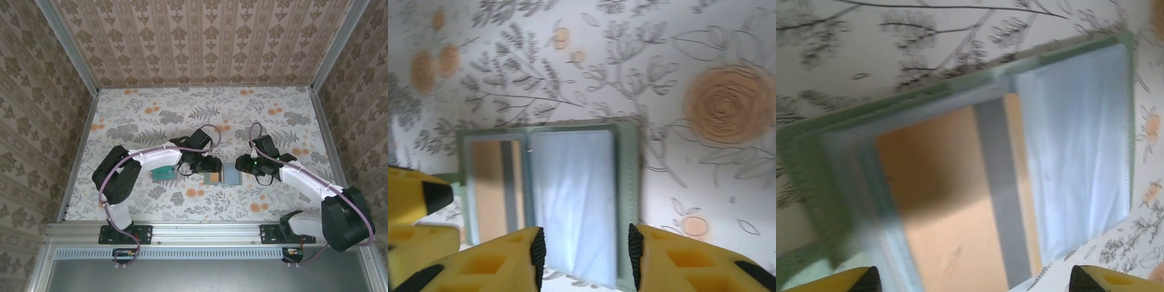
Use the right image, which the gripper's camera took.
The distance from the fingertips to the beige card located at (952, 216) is 3.2 centimetres.
